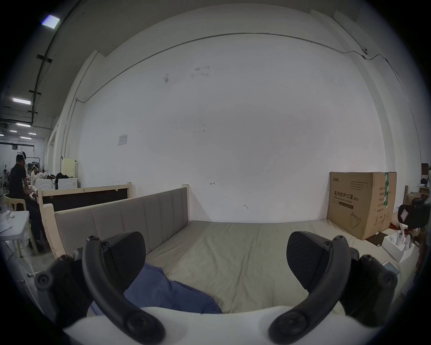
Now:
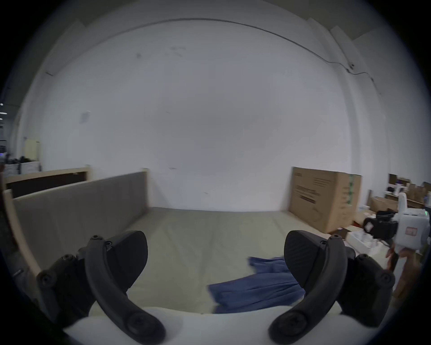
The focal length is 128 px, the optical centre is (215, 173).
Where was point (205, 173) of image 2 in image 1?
[243, 186]
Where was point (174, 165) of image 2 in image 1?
[212, 180]
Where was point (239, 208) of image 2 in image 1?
[277, 219]
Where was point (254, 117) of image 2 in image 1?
[285, 125]
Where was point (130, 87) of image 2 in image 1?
[161, 110]
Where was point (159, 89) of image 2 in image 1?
[189, 109]
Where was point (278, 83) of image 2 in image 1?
[302, 86]
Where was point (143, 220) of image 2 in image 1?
[183, 233]
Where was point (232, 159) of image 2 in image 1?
[268, 170]
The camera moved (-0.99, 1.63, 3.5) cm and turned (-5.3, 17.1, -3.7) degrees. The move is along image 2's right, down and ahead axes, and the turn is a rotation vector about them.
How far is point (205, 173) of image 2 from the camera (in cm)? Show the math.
Same point in image 1: (243, 186)
Lens distortion: small
With the camera's turn undone = (243, 186) rotated by (5.3, -17.1, 3.7) degrees = (204, 174)
Shift in x = 204 - 205 = -1 px, too small to triangulate
Estimated depth ≈ 119.6 cm
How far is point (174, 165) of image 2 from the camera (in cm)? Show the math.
Same point in image 1: (212, 180)
Lens distortion: small
With the camera's turn undone = (212, 180) rotated by (5.3, -17.1, 3.7) degrees = (172, 167)
Shift in x = 172 - 174 = -2 px, too small to triangulate
Estimated depth ≈ 119.0 cm
